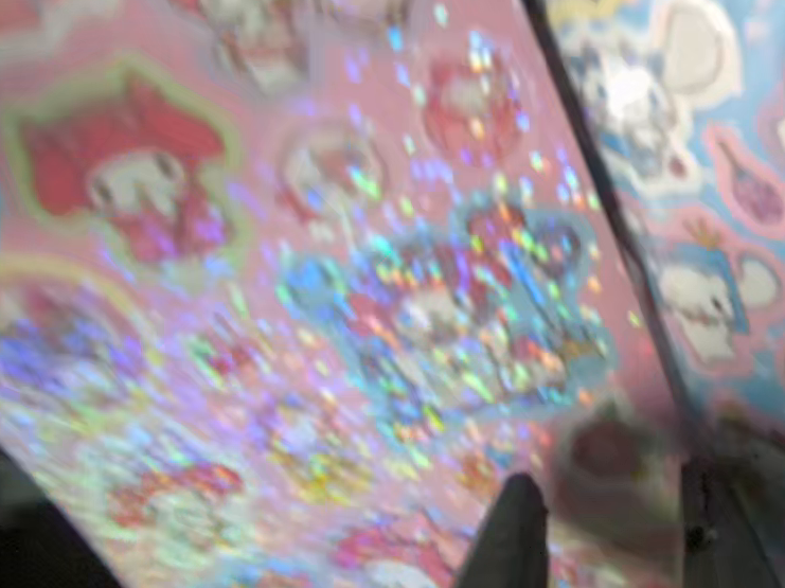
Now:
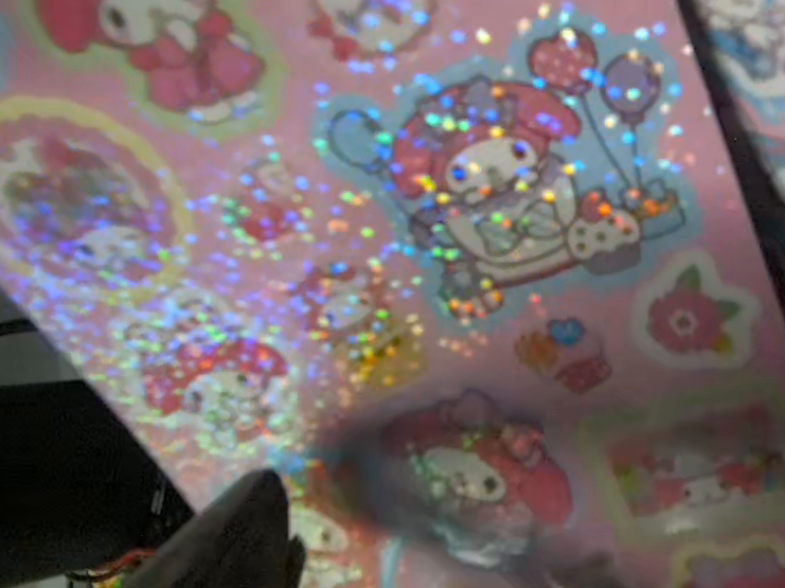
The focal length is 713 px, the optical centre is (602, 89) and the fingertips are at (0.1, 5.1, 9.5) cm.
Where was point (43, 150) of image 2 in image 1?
[26, 300]
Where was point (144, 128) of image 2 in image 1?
[122, 280]
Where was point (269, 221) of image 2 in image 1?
[232, 359]
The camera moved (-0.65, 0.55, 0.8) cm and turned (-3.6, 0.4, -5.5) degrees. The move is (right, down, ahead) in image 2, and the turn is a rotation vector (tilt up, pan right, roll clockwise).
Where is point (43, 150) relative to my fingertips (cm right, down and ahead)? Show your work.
Same point in image 1: (26, 300)
Lens distortion: small, but non-square pixels can throw off triangulation
Estimated depth ~ 7.9 cm
Right of the camera = (x - centre x) * depth / focal length = (43 - 602) * 7.9 / 713 = -6.2 cm
Down from the camera = (y - centre y) * depth / focal length = (150 - 89) * 7.9 / 713 = 0.7 cm
From the fingertips = (right, down, depth) - fingertips = (-6.2, 0.7, 7.9) - (0.1, 5.1, 9.5) = (-6.3, -4.4, -1.6) cm
Between the fingers? no
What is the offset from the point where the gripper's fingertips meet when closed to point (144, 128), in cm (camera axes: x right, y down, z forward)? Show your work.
Same point in image 1: (122, 280)
Lens distortion: small, but non-square pixels can throw off triangulation
Estimated depth ~ 7.8 cm
Right of the camera = (x - centre x) * depth / focal length = (144 - 602) * 7.8 / 713 = -5.0 cm
Down from the camera = (y - centre y) * depth / focal length = (128 - 89) * 7.8 / 713 = 0.4 cm
From the fingertips = (right, down, depth) - fingertips = (-5.0, 0.4, 7.8) - (0.1, 5.1, 9.5) = (-5.1, -4.7, -1.7) cm
Between the fingers? no
